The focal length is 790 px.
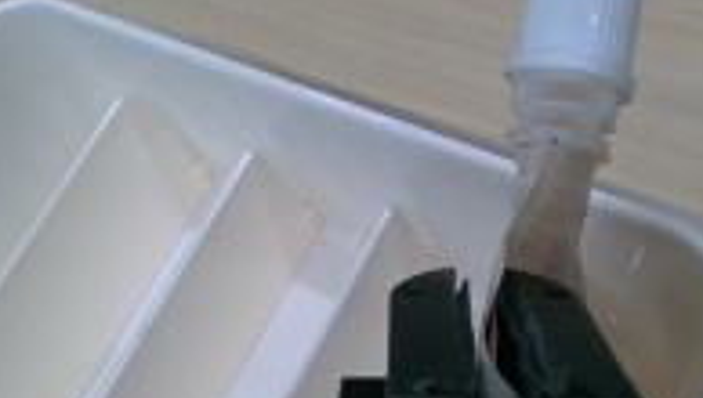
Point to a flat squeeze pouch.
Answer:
(548, 229)

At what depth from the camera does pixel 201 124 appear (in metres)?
0.252

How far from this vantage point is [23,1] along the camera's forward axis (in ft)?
0.800

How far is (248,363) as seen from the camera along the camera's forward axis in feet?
0.885

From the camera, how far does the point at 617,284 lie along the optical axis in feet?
0.628

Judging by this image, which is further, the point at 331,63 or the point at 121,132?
the point at 331,63

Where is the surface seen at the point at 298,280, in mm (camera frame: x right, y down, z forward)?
(-18, 29, 278)

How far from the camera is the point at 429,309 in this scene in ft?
0.308

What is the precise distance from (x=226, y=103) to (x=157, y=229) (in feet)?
0.254

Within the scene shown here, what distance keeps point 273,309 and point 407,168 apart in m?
0.096

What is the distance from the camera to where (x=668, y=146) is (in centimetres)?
26.7

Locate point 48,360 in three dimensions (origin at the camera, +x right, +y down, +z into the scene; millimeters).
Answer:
(-99, 54, 262)

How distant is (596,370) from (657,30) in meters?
0.241

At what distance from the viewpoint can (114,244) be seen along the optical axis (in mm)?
271

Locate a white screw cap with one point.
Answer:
(577,16)

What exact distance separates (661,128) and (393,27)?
11.2 centimetres

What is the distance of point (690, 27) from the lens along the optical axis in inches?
11.20

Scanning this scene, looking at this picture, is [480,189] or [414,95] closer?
[480,189]

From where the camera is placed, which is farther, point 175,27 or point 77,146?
point 175,27
